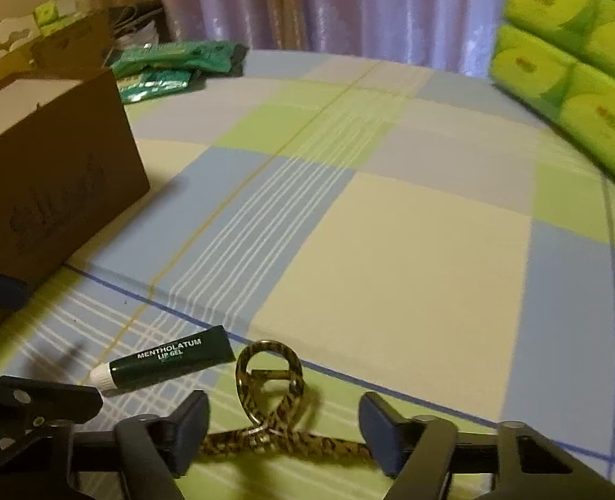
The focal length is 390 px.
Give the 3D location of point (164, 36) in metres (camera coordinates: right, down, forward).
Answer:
(-0.569, -0.912, 1.430)

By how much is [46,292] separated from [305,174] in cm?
22.9

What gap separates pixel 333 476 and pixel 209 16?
165.7 centimetres

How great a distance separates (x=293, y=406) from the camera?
0.18 meters

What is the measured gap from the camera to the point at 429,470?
0.221ft

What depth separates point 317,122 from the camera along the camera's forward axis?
1.290ft

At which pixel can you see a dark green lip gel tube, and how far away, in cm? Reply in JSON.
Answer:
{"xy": [166, 357], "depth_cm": 20.6}

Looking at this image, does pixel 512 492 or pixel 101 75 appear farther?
pixel 101 75

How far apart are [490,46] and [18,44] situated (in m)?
1.69

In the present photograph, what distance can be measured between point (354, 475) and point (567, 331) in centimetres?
15.7

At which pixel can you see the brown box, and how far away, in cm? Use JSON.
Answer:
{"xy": [27, 168], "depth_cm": 22.2}

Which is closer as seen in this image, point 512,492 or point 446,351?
point 512,492

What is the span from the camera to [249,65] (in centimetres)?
53.8

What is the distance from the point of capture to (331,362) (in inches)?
8.16

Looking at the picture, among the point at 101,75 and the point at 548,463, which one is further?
the point at 101,75

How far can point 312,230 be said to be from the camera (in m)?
0.28

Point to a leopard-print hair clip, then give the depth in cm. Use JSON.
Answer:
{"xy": [271, 405], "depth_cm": 19.2}

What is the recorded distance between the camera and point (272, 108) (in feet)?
1.39

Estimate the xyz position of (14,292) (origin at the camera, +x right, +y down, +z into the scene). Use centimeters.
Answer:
(-16.6, 1.9, 18.2)

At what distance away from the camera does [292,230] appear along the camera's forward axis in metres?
0.28
